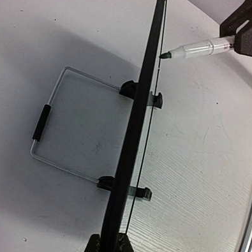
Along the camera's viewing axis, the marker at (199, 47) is 4.7 inches out.
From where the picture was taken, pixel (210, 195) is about 13.6 inches away.
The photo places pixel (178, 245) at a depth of 11.4 inches.
